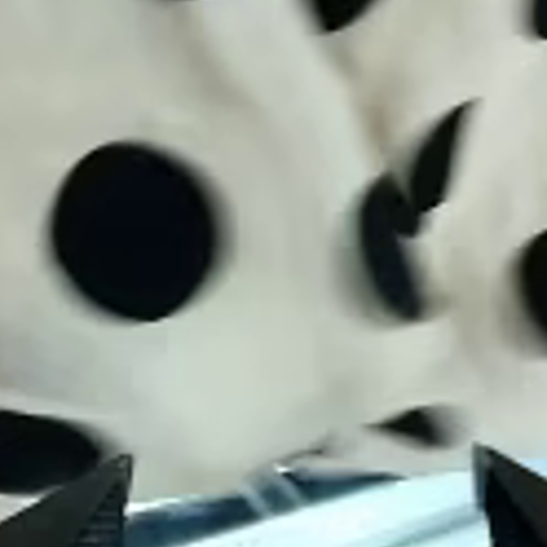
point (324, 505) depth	0.28m
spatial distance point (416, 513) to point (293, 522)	0.04m
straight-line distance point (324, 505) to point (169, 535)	0.04m
